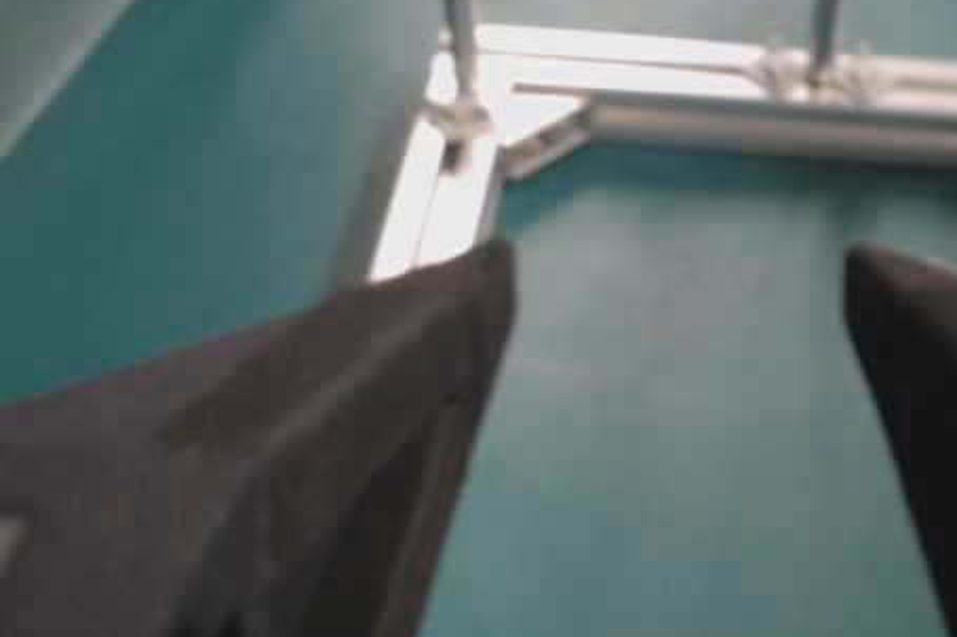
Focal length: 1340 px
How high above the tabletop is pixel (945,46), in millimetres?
Around 0 mm.

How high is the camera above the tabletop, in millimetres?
Around 367 mm.

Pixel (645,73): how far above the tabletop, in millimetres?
Around 27 mm.

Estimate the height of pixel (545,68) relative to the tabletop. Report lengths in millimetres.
Around 27 mm.

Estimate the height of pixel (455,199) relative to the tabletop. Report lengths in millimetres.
Around 23 mm.

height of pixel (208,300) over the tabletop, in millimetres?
Around 0 mm.

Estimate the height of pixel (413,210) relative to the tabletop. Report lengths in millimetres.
Around 25 mm.

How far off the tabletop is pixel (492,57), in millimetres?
Around 27 mm.

